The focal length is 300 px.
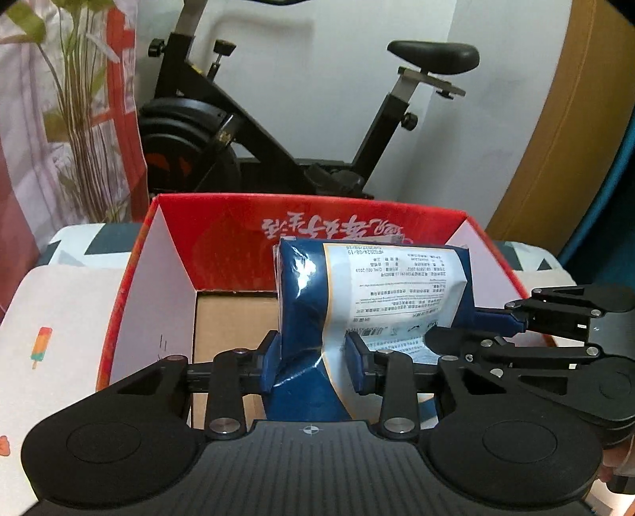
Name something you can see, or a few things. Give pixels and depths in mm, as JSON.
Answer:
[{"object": "brown cardboard floor", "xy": [233, 318], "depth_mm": 283}, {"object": "white printed label", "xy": [372, 301], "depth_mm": 138}, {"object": "black exercise bike", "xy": [256, 135], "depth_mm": 710}]

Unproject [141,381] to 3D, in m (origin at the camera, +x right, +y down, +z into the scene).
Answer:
(-0.052, 0.035, 0.074)

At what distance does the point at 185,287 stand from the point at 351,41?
3.033 feet

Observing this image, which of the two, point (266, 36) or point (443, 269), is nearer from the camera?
point (443, 269)

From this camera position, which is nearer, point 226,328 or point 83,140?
point 226,328

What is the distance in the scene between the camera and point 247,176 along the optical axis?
78.6cm

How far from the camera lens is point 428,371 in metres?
0.09

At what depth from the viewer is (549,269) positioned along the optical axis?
465 mm

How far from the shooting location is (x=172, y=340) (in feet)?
0.66

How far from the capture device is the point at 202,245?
248mm

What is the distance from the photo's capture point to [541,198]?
1.714 feet

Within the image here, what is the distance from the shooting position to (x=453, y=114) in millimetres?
789

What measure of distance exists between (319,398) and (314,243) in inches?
2.91

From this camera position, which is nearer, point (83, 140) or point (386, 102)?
point (83, 140)

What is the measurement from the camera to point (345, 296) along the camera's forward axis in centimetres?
13.5

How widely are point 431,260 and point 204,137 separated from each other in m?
0.69

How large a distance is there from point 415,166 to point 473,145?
0.35m

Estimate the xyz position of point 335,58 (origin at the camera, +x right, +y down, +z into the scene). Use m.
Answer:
(0.074, -0.674, 0.786)
